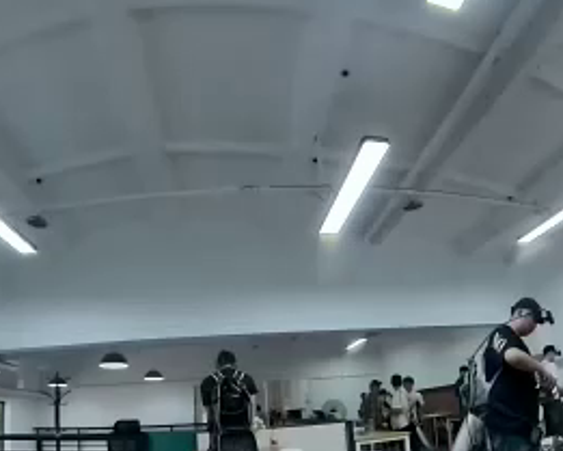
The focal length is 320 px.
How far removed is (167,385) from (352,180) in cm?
419.6

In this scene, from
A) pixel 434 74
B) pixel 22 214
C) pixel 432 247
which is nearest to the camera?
pixel 22 214

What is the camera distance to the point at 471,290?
15.856 feet

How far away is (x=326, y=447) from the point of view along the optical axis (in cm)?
317.7

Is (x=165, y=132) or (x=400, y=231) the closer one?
(x=165, y=132)

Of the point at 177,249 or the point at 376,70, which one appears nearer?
the point at 376,70

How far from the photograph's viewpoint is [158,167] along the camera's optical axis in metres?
3.60

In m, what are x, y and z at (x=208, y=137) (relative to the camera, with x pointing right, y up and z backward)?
(-0.717, 0.917, -3.422)

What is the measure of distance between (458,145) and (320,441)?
3465 mm

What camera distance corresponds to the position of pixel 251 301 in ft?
13.53

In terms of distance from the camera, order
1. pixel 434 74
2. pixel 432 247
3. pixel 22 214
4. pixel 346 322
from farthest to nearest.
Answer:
pixel 432 247 > pixel 346 322 > pixel 434 74 > pixel 22 214

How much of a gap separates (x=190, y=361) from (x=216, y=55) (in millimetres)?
4377

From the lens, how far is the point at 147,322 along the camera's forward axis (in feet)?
12.28

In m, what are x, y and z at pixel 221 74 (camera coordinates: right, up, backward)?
(-0.483, 1.326, -2.911)

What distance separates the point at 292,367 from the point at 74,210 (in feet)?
13.36

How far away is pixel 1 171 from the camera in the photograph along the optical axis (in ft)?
9.62

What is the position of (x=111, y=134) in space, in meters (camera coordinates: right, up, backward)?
(-1.633, 0.990, -3.143)

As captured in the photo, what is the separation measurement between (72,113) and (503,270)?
6302 millimetres

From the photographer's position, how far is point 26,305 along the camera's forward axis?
360.9 cm

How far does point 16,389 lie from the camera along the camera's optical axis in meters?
3.75

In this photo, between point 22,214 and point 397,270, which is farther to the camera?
point 397,270

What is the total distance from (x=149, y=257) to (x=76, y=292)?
1109 mm

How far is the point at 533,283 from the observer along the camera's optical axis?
4.90m
